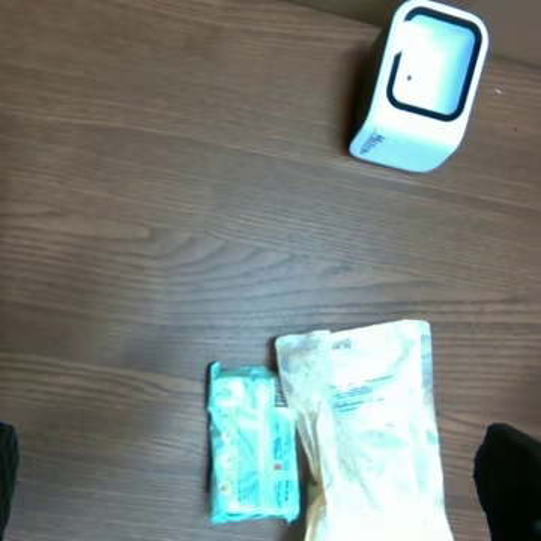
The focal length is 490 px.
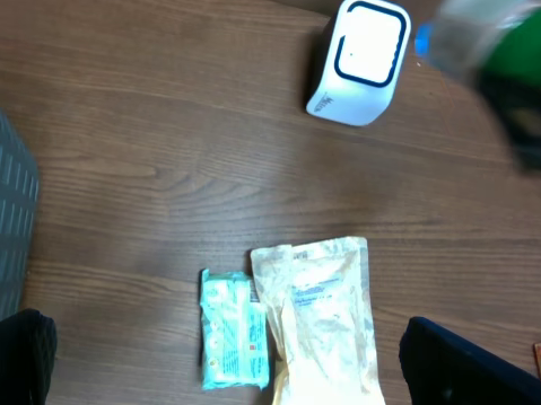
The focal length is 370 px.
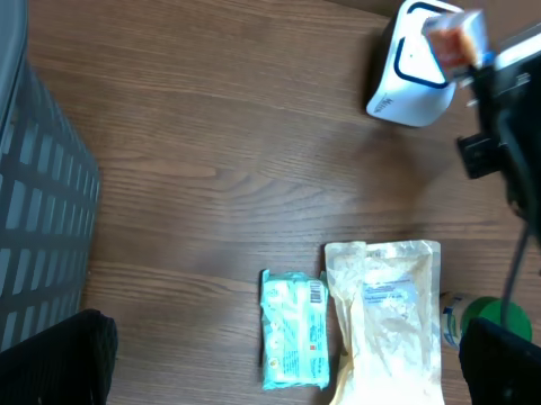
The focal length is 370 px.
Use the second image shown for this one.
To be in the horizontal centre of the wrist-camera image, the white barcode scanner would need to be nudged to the left.
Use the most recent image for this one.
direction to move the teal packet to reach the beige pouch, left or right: right
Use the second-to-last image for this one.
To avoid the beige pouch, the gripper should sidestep left.
